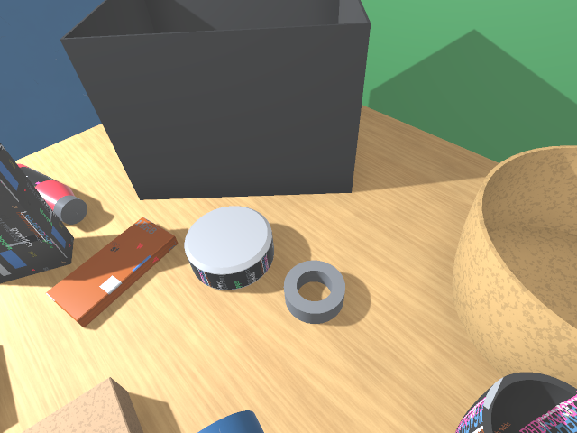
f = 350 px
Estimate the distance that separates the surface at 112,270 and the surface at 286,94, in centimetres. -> About 23.7 centimetres.
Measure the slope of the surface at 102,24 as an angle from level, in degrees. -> About 90°.
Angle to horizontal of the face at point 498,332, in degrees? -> About 85°.
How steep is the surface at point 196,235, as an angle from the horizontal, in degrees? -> About 0°.
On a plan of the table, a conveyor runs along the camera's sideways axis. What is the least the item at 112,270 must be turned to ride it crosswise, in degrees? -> About 38°.
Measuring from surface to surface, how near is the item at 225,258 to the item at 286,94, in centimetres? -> About 4.6 centimetres.
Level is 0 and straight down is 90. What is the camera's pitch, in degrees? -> About 47°.
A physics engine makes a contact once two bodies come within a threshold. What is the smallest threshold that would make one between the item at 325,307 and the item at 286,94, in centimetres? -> About 11.1 centimetres.
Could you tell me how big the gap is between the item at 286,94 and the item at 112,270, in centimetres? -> About 4.1 centimetres.
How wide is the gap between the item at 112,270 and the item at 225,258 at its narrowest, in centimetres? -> About 2.2 centimetres.
